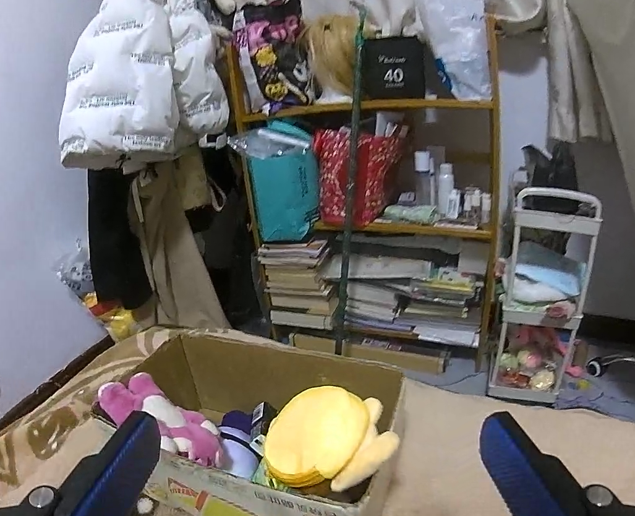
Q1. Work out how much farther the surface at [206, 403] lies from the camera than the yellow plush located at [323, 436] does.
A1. 7.7 in.

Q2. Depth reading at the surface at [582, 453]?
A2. 11.5 in.

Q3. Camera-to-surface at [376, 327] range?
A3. 43.5 in.

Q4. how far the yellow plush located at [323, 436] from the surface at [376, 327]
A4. 35.8 in.

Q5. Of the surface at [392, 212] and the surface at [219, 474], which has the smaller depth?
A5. The surface at [219, 474].

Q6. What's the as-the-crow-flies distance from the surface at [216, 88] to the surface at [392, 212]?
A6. 22.9 in.

